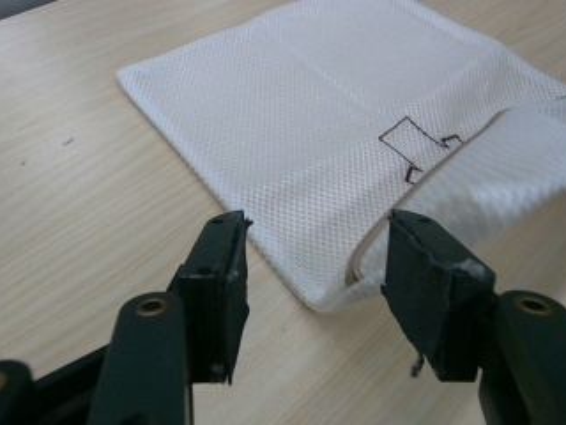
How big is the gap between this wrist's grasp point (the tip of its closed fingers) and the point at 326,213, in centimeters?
13.1

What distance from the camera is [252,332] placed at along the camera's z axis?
202mm

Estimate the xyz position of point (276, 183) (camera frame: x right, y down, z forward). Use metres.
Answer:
(-0.004, -0.019, 0.255)

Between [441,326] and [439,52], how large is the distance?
34.2cm

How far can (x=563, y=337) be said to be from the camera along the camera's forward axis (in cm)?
5.8

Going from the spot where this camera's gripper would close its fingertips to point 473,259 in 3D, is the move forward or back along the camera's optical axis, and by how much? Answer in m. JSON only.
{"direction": "back", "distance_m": 0.038}

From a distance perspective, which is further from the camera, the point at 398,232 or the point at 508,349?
the point at 398,232

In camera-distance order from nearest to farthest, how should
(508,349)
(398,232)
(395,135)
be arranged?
(508,349) < (398,232) < (395,135)

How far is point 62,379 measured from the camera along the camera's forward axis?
6.3cm

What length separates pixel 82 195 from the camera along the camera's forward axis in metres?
0.25

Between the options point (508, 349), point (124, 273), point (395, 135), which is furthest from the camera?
point (395, 135)

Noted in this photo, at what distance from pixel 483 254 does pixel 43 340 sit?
25.1cm

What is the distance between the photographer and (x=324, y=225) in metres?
0.24

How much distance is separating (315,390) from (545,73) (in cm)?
34.4

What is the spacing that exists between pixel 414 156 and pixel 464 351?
8.55 inches

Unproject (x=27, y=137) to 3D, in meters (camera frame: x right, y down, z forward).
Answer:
(-0.185, -0.055, 0.278)

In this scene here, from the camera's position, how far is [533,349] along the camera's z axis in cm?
5.6

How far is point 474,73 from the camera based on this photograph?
1.073 feet

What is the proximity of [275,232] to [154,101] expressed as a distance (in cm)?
15.2

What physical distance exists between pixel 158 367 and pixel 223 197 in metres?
0.20

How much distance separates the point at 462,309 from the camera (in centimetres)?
7.1

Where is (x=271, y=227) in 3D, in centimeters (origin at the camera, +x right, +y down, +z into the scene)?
(-0.7, 0.9, 23.4)

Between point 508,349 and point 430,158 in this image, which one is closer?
point 508,349

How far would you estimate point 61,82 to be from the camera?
1.031ft

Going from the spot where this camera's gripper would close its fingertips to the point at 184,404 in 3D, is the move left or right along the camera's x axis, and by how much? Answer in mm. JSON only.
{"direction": "left", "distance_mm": 24}

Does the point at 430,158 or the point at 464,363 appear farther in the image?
the point at 430,158

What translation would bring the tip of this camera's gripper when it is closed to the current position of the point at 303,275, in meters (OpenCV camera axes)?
(0.001, 0.028, 0.103)
